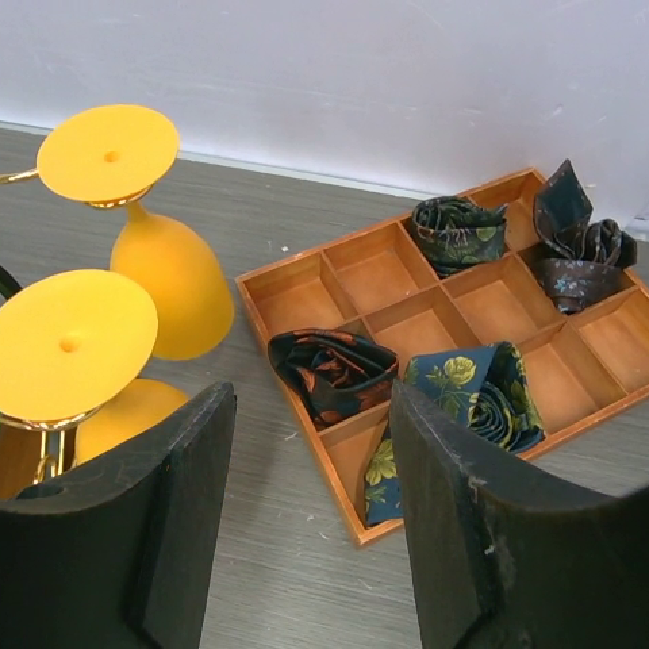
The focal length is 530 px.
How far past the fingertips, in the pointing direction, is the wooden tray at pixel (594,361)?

193 mm

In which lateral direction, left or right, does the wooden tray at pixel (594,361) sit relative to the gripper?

right

